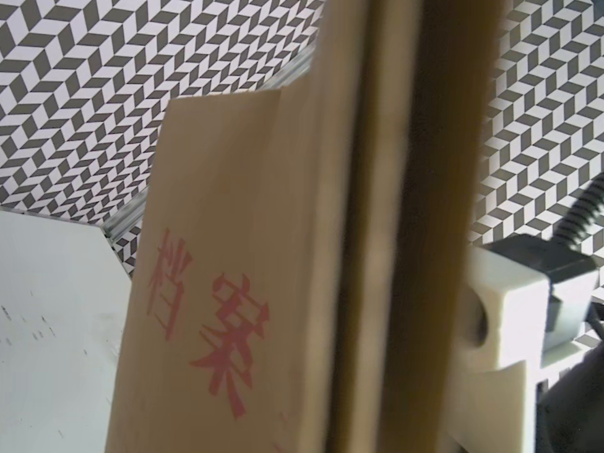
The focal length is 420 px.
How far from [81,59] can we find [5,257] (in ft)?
0.892

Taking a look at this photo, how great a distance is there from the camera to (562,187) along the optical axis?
0.734 meters

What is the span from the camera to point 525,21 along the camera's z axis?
776 mm

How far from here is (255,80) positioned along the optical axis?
77.7 centimetres

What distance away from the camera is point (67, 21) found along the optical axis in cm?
45.8

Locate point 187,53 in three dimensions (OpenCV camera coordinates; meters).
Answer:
(-0.165, -0.228, 0.614)

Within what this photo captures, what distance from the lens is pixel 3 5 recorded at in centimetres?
40.4

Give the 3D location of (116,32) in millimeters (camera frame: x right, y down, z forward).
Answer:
(-225, -215, 509)

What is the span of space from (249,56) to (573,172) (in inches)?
21.89

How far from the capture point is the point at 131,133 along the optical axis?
0.660 meters

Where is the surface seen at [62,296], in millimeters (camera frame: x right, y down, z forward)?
(-363, 103, 591)

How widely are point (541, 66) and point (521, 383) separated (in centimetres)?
75.2

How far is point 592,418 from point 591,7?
79.1 cm

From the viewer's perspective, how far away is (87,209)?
28.77 inches

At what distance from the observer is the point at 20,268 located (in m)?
0.545

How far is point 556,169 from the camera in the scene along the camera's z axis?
739mm

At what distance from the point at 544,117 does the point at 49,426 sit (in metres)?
0.849
